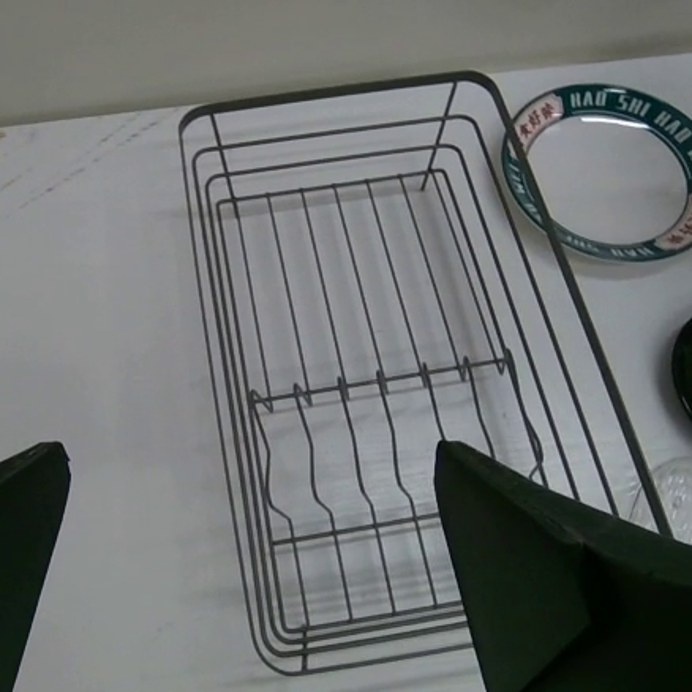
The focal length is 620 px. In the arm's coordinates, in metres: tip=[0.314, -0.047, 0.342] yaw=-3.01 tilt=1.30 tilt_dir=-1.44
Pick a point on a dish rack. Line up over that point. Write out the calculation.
Dish rack: pixel (386, 319)
Going straight down, the gripper lands at: (269, 589)
Error right in the picture ~ 0.100 m
Error up in the picture ~ 0.216 m
Picture right, in the arm's axes = (cos(yaw), sin(yaw)) = (cos(-3.01), sin(-3.01)) = (-0.991, -0.131)
Picture up, in the arm's axes = (-sin(yaw), cos(yaw)) = (0.131, -0.991)
Move = error right * picture right + error up * picture up = 0.100 * (-0.991, -0.131) + 0.216 * (0.131, -0.991) = (-0.071, -0.227) m
Goal = tip + move = (0.314, -0.047) + (-0.071, -0.227) = (0.243, -0.274) m
Distance to move = sqrt((-0.071)**2 + (-0.227)**2) = 0.238 m
Lined up before the move (within 0.02 m)? 0.238 >= 0.02, so no
